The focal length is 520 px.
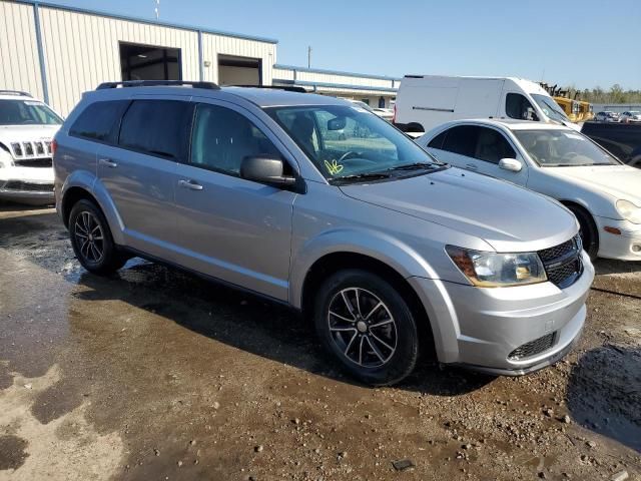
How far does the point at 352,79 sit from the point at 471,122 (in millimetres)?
34425

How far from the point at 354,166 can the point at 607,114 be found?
51786 mm

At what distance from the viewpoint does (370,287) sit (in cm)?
319

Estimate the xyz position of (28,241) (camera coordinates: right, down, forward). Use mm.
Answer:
(-3812, 7, 6785)

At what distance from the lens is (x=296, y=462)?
8.77 feet

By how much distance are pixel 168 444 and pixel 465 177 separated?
2746 mm

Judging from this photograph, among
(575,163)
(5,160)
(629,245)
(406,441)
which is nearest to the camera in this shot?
(406,441)

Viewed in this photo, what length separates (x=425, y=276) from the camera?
294cm

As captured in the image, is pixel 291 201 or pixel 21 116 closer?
pixel 291 201

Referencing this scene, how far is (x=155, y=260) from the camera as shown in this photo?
4.63 metres

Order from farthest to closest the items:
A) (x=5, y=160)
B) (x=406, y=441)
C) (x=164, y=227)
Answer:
1. (x=5, y=160)
2. (x=164, y=227)
3. (x=406, y=441)

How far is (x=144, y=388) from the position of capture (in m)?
3.36

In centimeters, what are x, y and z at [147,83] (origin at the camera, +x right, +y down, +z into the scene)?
(-164, -148, 492)

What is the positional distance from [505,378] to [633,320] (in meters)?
1.76

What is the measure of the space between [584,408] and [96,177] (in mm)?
4448

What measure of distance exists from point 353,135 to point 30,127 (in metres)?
7.10

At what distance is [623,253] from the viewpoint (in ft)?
17.6

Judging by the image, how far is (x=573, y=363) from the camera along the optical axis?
3.71 m

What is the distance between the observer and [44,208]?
8.88m

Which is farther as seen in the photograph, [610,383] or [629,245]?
[629,245]

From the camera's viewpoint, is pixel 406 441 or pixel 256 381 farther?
pixel 256 381

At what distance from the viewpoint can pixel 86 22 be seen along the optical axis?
19828 mm

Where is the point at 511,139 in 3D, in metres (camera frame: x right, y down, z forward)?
(2.41, -1.27, 6.57)
